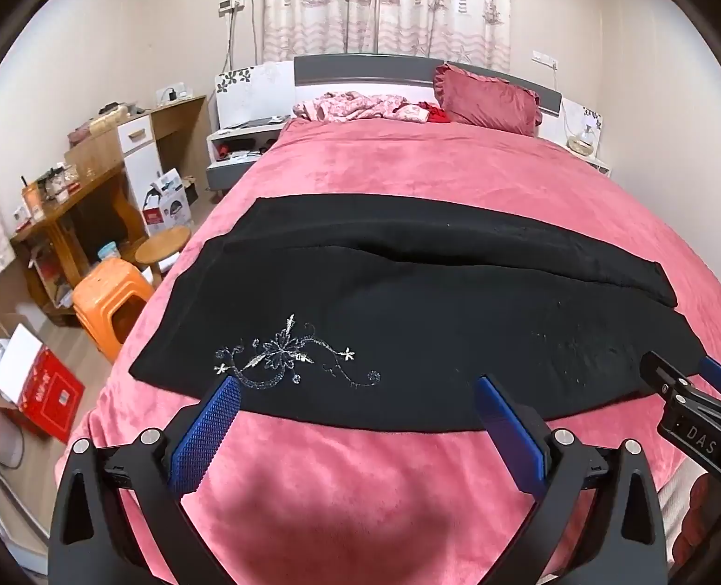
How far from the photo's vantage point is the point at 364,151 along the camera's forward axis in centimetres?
72.8

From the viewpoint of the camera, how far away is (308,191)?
523 mm

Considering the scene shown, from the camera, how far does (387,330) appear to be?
27.3 centimetres

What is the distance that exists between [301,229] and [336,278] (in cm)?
9.8

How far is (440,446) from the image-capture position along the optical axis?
19.8 centimetres

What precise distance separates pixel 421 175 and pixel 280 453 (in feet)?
1.943

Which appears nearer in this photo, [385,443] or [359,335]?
[385,443]

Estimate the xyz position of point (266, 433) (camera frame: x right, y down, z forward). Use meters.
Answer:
(-0.077, 0.116, 0.204)

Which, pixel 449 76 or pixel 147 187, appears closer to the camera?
pixel 147 187

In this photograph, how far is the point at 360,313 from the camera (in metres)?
0.285

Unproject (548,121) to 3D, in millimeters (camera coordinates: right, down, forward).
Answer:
(1343, -1223, 1421)

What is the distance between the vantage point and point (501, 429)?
0.083 m

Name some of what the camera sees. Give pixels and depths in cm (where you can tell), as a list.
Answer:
- red pillow (488, 101): 130.8 cm
- pink bedspread (404, 173): 59.0 cm
- silver floral embroidery (288, 354): 25.1 cm
- black pants (404, 312): 28.7 cm
- wooden desk (79, 196)
- orange stool (112, 303)

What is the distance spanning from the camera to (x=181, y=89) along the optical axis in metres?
1.316

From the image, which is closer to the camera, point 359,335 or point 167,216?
point 359,335

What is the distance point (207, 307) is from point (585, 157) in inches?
90.83

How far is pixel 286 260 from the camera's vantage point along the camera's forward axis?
1.062 ft

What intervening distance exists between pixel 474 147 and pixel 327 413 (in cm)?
99.6
